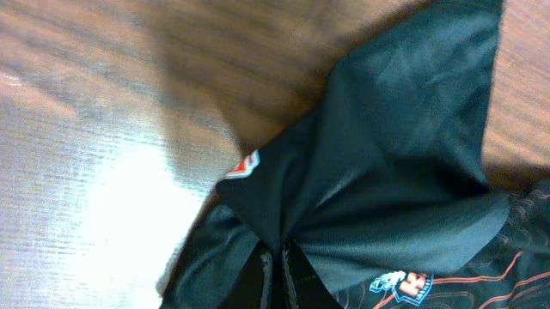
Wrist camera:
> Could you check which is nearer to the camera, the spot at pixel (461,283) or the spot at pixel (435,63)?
Closer: the spot at pixel (435,63)
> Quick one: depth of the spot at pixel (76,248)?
I'd say 13 cm.
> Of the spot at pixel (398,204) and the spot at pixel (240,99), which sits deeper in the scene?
The spot at pixel (398,204) lies farther out.
